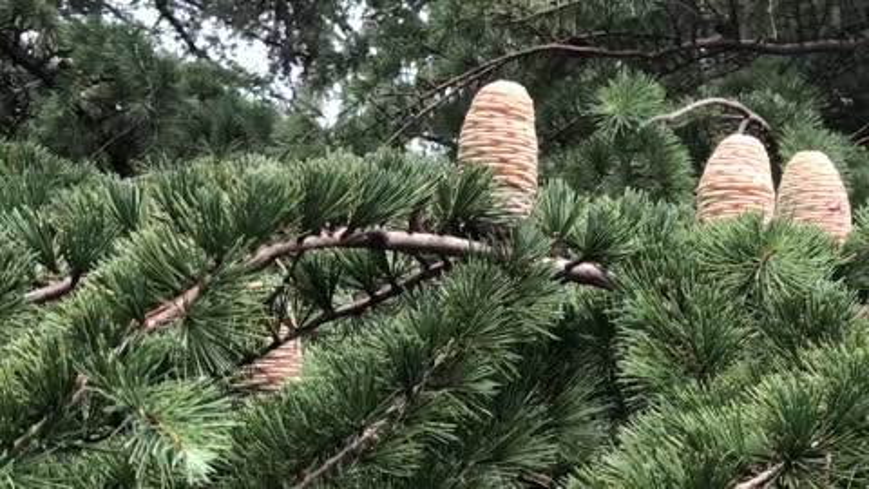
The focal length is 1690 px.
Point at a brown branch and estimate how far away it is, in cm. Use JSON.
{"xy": [377, 245], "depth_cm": 106.9}
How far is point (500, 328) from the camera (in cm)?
106.3
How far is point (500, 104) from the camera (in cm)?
118.9
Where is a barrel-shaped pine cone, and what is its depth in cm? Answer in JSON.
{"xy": [504, 142], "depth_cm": 117.3}
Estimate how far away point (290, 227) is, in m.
1.011
